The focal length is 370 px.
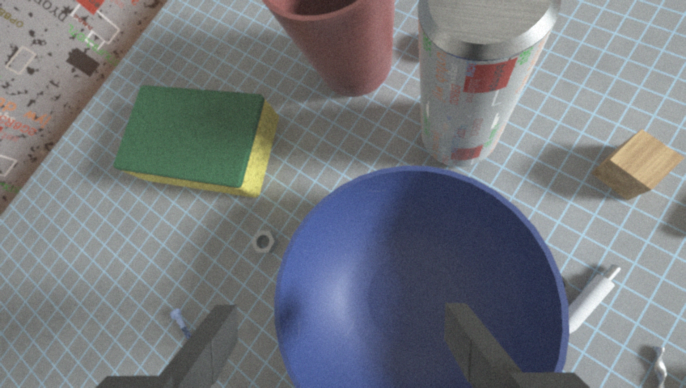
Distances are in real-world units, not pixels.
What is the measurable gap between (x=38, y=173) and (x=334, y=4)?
1.031ft

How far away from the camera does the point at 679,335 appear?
0.685 ft

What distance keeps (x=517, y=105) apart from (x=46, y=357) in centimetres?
41.3

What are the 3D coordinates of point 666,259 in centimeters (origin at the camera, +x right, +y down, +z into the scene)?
(19.4, 3.9, 21.9)

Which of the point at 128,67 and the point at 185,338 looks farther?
the point at 128,67

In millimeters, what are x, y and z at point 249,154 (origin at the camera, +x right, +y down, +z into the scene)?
(-67, -28, 263)

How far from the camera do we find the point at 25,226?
332mm

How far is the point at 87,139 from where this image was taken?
342mm

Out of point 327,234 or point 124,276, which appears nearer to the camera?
point 327,234

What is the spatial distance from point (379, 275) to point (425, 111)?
0.11 m

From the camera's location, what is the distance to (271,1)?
217 millimetres

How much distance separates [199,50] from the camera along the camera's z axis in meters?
0.34

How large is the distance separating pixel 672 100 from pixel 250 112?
286mm

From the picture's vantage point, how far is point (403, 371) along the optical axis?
0.23 metres

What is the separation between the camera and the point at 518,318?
0.21 metres

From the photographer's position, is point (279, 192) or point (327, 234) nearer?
point (327, 234)

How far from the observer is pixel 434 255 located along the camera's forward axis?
24.4 cm

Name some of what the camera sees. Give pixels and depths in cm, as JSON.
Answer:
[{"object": "bowl", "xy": [402, 277], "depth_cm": 24.6}, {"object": "can", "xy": [476, 70], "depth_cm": 14.5}, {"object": "plug", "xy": [591, 297], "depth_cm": 21.4}, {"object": "cup", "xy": [341, 40], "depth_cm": 21.2}, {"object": "bolt", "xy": [180, 322], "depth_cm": 27.0}, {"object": "sponge", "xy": [199, 139], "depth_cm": 27.2}]
